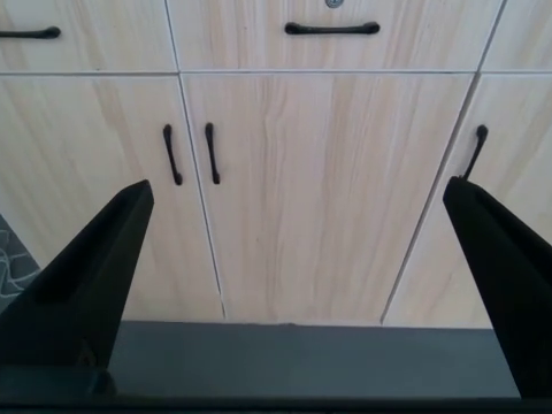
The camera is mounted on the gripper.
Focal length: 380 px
<question>Of the two, the surface at (252, 291) and the surface at (441, 238), which is closest to the camera? Return JSON.</question>
<answer>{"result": "surface at (441, 238)"}</answer>
<question>How much distance separates the camera from the surface at (309, 343) (mm)? Return JSON.</question>
<answer>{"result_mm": 1100}</answer>
<question>does the camera sit more than 2300 mm from the surface at (359, 311)
Return JSON.</question>
<answer>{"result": false}</answer>
<question>Say which is nearer to the lens: the surface at (381, 176) or the surface at (257, 331). Return JSON.</question>
<answer>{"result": "surface at (381, 176)"}</answer>
<question>Work out how far the surface at (306, 363) is from the camera's viewpoint. Use mm. Return JSON.</question>
<answer>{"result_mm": 1069}</answer>
<question>Can you estimate how far the surface at (257, 331) is from the surface at (441, 238) (mm)? Return JSON.</question>
<answer>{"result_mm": 604}</answer>
<question>I want to know how far the surface at (309, 343) is from the surface at (252, 291). Use mm. Return JSON.</question>
<answer>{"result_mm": 264}</answer>
